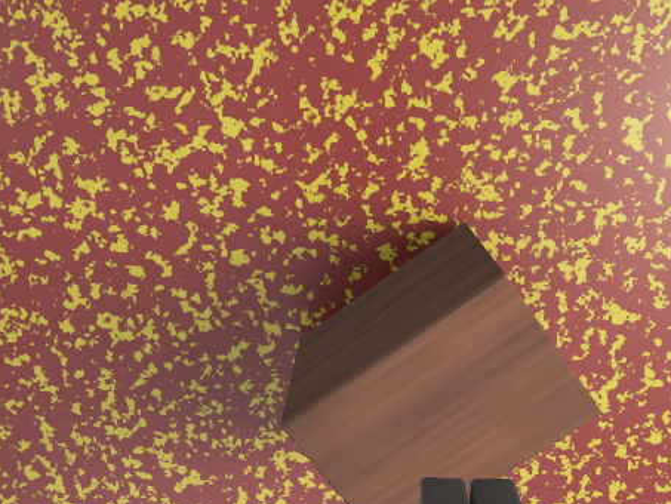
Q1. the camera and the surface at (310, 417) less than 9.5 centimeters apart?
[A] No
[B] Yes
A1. A

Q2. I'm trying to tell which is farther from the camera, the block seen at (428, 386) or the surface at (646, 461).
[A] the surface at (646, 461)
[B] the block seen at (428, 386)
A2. A

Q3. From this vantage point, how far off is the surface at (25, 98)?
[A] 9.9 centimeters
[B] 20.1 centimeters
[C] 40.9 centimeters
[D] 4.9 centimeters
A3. B

